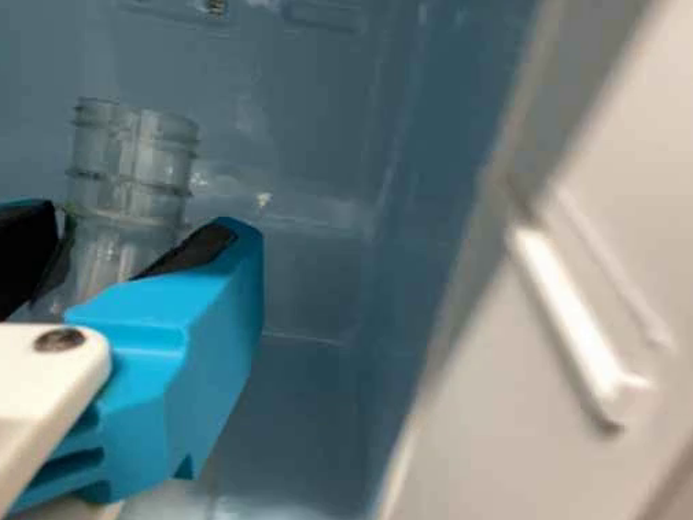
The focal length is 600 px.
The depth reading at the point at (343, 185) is 25.9 cm.
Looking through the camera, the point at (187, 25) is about 22.4 cm away.
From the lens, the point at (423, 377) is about 15.0 cm away.
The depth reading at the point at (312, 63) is 23.2 cm.
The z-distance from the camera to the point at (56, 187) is 25.9 cm.
